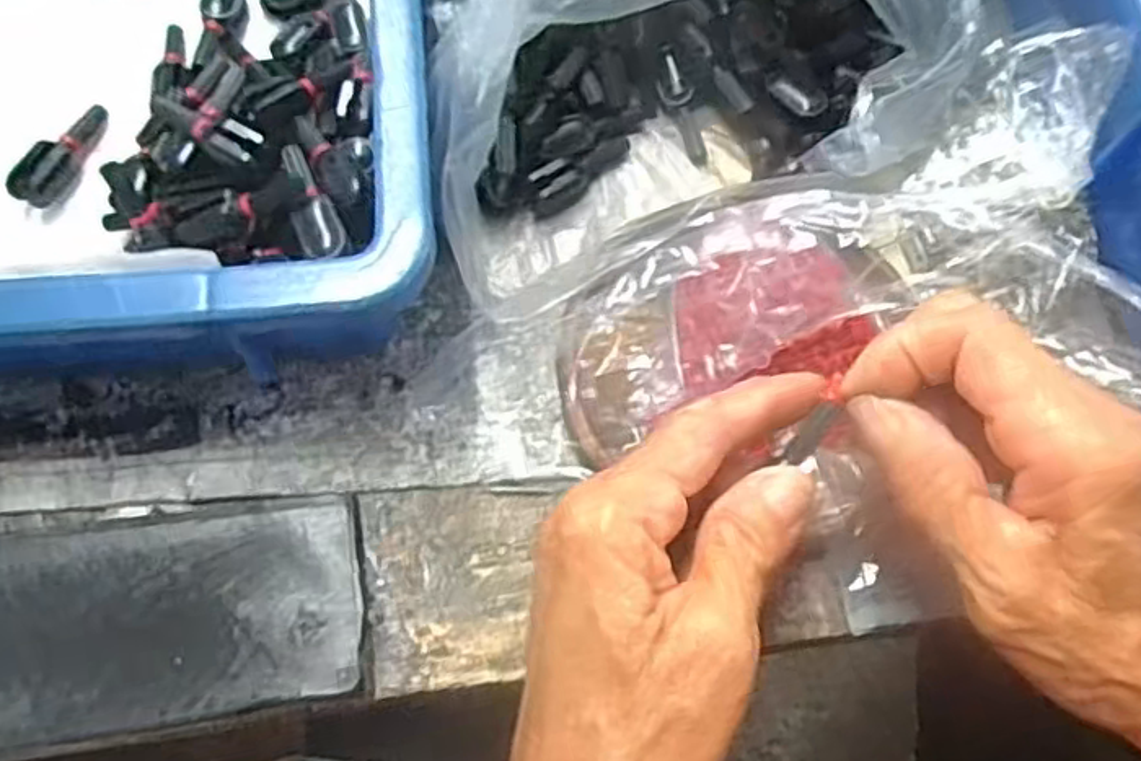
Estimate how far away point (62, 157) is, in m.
0.31
